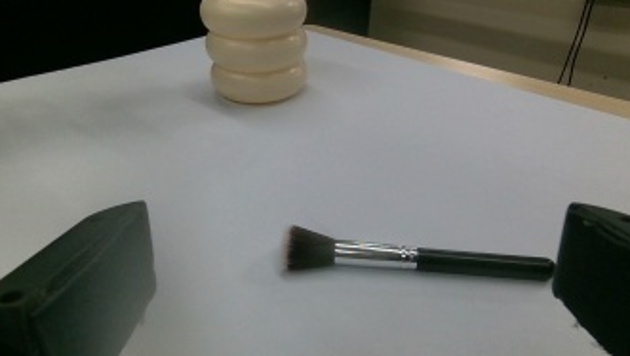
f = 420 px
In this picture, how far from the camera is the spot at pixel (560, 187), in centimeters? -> 29.6 cm
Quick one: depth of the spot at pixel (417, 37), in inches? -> 65.2 in
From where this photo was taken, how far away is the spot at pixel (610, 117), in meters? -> 0.388 m
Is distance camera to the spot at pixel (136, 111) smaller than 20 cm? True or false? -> false
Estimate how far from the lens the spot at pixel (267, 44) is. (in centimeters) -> 38.8 cm
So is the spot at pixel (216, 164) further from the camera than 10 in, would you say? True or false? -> true
